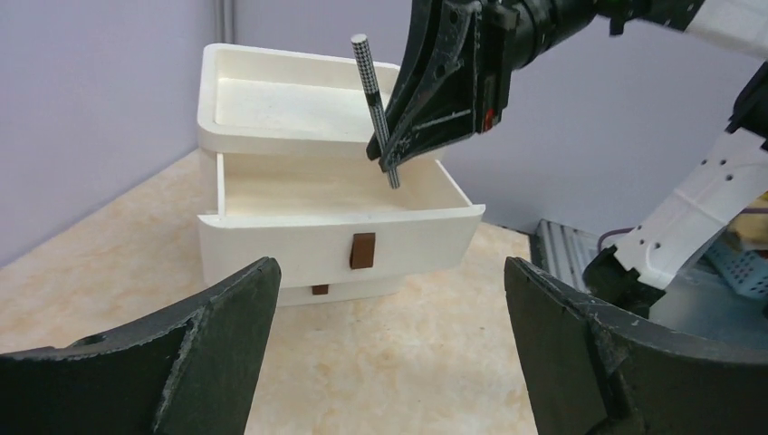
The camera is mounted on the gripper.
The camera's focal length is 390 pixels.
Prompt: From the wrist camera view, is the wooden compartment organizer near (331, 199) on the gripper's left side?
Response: yes

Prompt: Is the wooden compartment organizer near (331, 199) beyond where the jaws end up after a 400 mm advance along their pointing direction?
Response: no

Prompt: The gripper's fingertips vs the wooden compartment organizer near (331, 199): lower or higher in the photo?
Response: lower

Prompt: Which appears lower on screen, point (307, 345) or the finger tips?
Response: point (307, 345)

